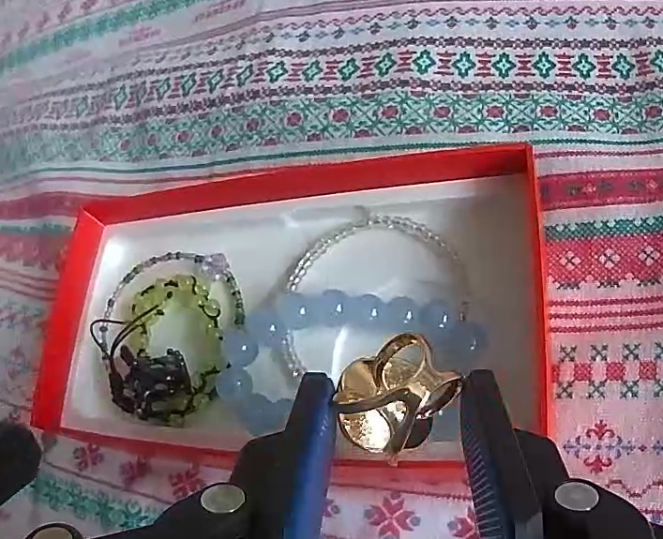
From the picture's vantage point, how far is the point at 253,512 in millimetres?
78

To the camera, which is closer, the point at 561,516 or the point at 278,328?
the point at 561,516

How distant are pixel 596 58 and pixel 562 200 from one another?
3.07 inches

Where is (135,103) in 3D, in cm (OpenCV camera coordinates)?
(-11.3, -9.2, 30.7)

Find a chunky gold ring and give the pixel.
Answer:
[399,404]

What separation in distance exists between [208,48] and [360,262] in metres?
0.19

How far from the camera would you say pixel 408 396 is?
132 millimetres

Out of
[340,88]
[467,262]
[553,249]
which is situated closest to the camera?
[467,262]

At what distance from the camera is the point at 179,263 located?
21.4cm

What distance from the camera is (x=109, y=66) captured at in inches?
13.21

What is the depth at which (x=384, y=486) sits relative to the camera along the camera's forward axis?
7.32 inches

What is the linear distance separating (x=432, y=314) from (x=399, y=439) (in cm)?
4.8

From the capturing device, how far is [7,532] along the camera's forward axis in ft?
0.79

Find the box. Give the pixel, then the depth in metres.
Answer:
(304, 187), 0.195 metres

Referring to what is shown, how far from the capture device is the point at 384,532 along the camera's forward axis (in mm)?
180

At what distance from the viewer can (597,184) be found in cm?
19.5

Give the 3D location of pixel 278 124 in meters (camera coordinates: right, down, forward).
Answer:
(-0.025, -0.065, 0.256)

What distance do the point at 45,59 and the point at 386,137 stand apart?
32.0 cm

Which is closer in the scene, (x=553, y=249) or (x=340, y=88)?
(x=553, y=249)
